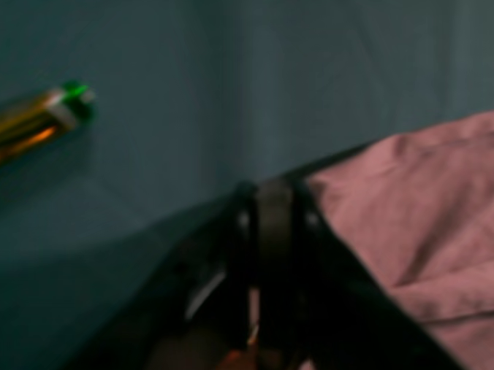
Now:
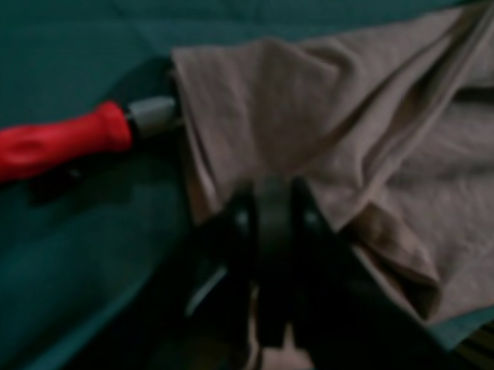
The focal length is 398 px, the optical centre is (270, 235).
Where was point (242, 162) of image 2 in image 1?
out of view
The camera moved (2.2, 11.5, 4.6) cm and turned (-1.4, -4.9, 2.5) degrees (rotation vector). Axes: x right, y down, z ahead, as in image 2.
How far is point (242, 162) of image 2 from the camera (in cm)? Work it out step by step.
Same point in image 1: out of view, so can't triangulate
Estimated depth ~ 14.9 cm
